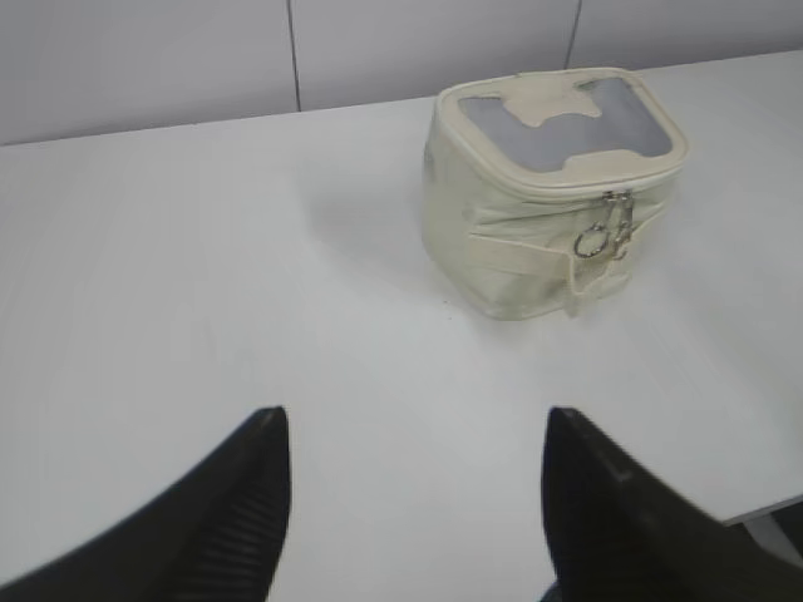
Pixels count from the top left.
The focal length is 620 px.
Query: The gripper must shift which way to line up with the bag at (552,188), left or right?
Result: right
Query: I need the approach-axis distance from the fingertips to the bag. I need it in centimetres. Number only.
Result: 29.3
